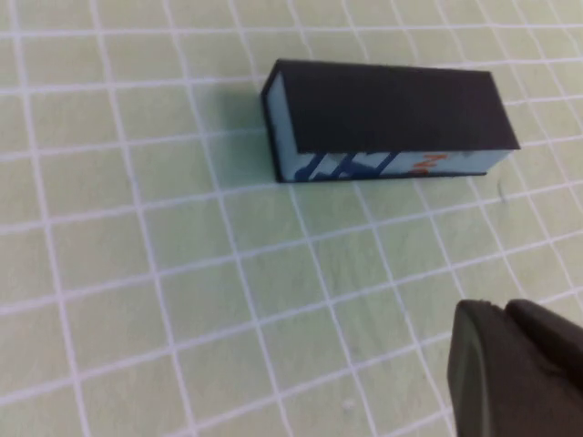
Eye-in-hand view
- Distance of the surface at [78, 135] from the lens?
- 31.0 centimetres
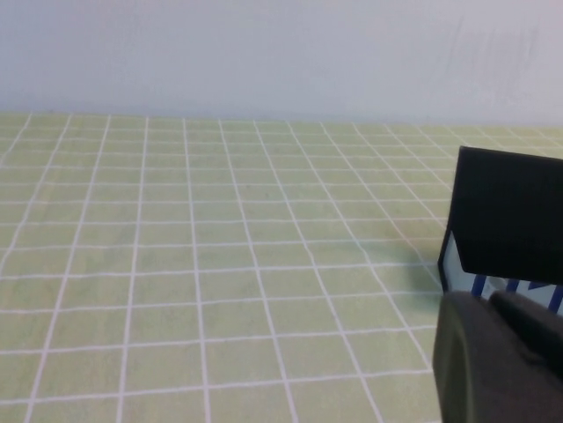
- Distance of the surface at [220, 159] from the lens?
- 70.2 centimetres
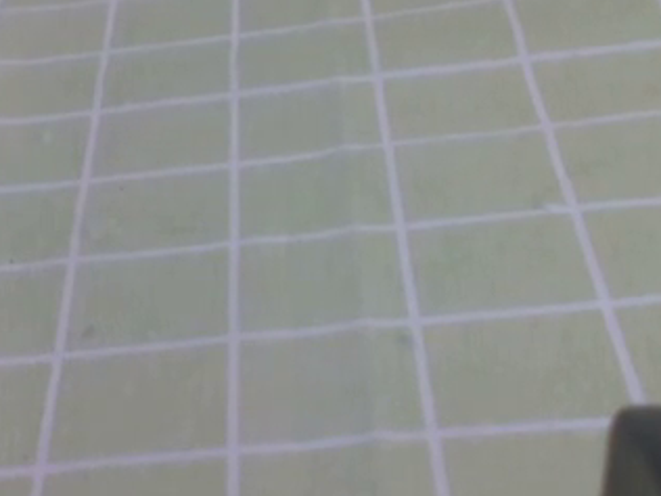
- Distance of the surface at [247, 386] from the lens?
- 32.6 centimetres
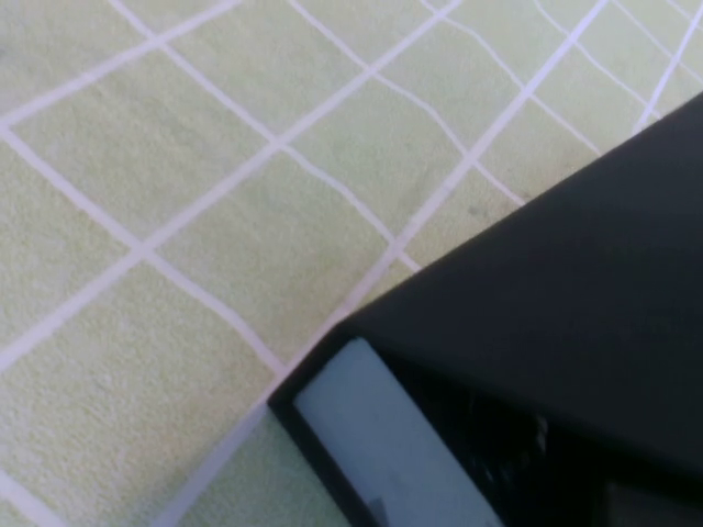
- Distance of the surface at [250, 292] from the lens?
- 13.9 centimetres
